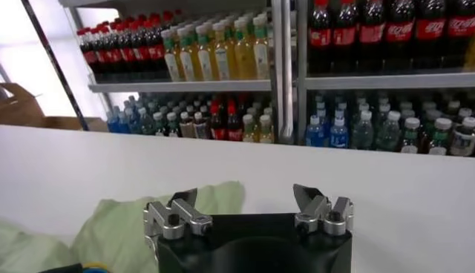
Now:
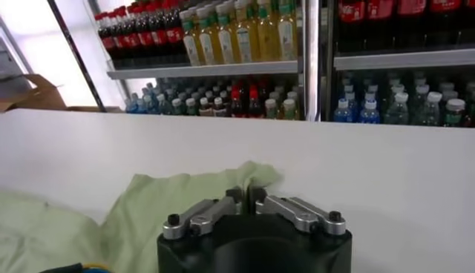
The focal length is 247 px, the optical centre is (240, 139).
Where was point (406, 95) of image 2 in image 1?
[370, 113]
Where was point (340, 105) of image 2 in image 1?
[312, 121]
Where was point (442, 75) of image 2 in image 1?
[403, 95]
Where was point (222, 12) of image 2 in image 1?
[201, 33]
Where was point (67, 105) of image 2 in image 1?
[45, 115]
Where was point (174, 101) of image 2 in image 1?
[155, 114]
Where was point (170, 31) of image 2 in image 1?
[152, 48]
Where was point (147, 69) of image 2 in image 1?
[128, 83]
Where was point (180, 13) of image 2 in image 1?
[162, 32]
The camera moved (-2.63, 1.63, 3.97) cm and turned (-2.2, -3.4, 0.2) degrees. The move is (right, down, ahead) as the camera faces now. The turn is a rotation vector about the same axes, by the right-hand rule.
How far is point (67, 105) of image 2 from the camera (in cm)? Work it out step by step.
In image 1: (45, 115)
Lens distortion: small
Corrected for the turn = (45, 115) rotated by (2.2, 3.4, -0.2) degrees = (67, 107)
Disparity in y = 107 - 105 = 2 px, too small to triangulate
Depth by eye ~ 247.5 cm
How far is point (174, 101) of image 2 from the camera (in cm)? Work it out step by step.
In image 1: (155, 114)
Lens distortion: small
Corrected for the turn = (155, 114) rotated by (2.2, 3.4, -0.2) degrees = (171, 105)
Disparity in y = 105 - 101 = 4 px, too small to triangulate
Depth by eye ~ 107.9 cm
